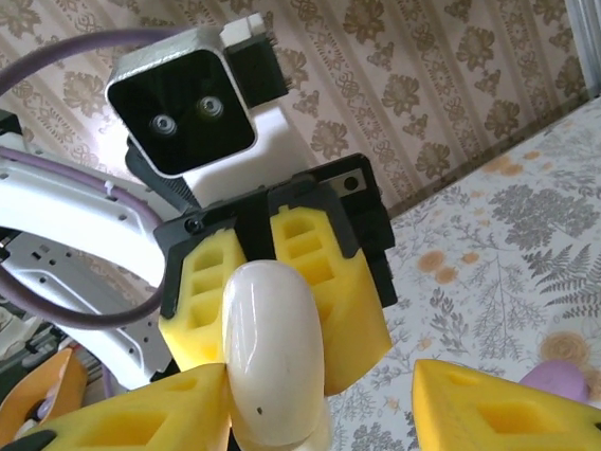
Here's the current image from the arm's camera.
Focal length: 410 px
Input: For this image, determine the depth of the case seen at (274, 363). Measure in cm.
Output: Depth: 8.6 cm.
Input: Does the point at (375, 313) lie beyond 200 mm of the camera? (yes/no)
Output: No
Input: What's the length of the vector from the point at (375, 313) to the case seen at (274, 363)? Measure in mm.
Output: Looks like 44 mm.
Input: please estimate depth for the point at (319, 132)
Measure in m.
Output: Approximately 0.708 m.
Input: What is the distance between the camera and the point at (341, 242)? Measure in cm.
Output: That's 12.7 cm.
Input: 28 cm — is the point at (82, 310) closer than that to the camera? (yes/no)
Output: No
